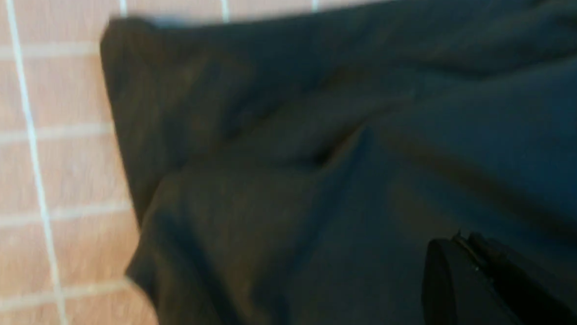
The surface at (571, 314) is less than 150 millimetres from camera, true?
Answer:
yep
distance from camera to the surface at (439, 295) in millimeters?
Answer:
103 millimetres
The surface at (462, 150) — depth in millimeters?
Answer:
238 millimetres
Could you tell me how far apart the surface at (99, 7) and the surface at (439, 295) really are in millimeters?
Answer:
193 millimetres
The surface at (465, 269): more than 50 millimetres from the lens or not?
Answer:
yep
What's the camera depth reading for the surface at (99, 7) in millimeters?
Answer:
209 millimetres
